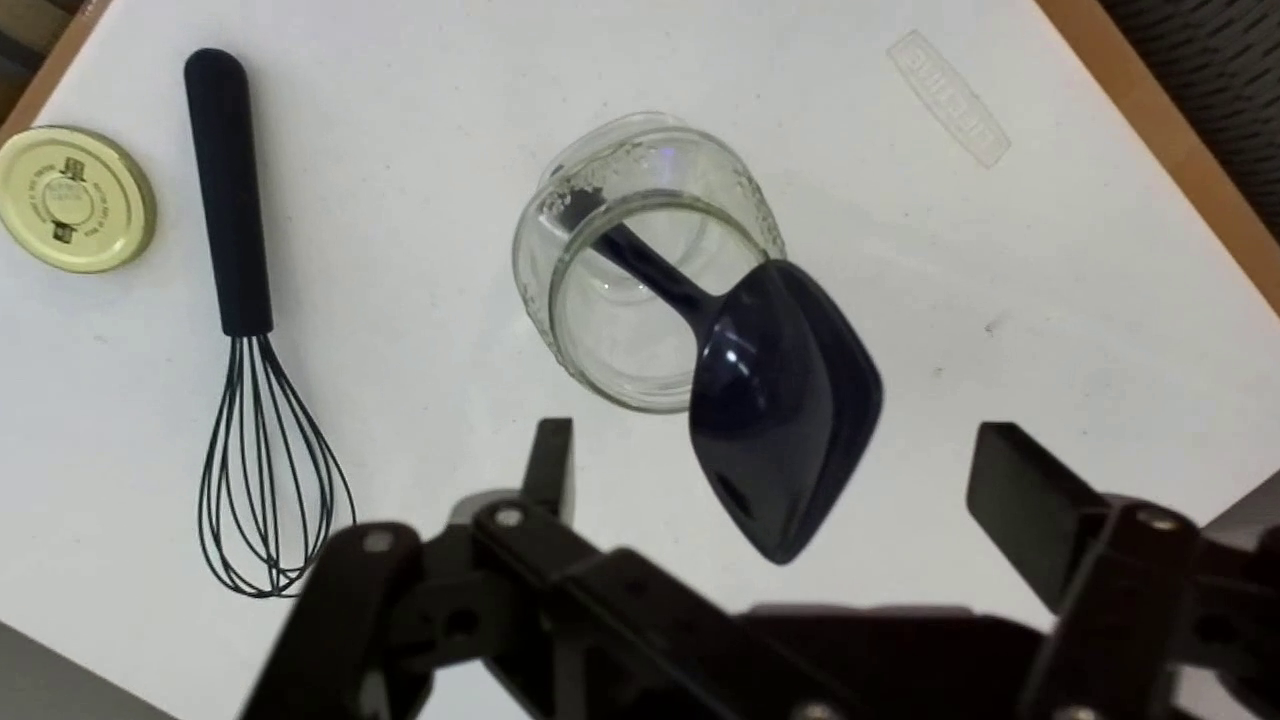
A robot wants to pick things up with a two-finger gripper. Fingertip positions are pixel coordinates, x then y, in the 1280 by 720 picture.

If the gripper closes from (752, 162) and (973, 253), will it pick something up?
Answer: No

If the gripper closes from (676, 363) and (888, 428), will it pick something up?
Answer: Yes

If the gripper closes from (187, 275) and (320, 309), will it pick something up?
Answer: Yes

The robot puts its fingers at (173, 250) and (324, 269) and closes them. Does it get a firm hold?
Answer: Yes

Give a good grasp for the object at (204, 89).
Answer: [[203, 270], [300, 280]]

